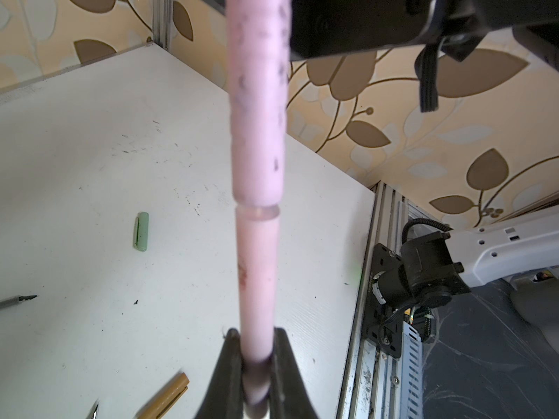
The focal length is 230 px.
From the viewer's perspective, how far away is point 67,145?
353 millimetres

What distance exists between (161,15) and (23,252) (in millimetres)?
617

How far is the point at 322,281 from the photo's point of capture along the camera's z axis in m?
0.42

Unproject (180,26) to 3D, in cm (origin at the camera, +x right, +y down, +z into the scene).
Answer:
(-27.0, -46.6, 61.0)

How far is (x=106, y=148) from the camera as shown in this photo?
37.8 centimetres

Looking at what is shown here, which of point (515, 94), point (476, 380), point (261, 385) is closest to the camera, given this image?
point (261, 385)

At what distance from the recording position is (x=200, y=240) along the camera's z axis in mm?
365

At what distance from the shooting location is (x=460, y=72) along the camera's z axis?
1.580 ft

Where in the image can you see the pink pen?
(257,254)

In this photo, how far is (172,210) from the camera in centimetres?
37.1

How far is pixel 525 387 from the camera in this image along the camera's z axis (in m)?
0.48

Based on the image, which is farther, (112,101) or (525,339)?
(525,339)

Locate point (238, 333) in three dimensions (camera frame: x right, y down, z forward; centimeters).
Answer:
(-1.6, 4.4, 8.7)

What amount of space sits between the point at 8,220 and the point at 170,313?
0.24 metres

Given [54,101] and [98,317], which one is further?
[54,101]

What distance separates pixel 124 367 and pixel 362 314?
0.36m

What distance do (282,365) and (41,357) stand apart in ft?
1.02

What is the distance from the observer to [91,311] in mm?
260
